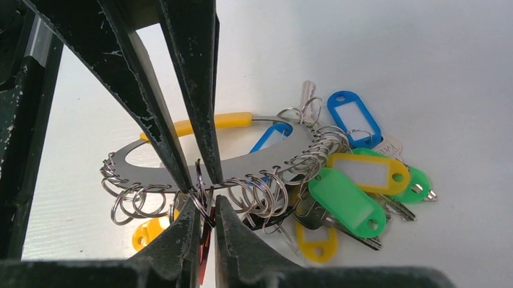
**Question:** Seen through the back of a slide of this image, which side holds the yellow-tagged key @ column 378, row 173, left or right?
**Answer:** left

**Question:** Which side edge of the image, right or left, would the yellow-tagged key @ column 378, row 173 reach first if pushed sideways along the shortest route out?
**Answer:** right

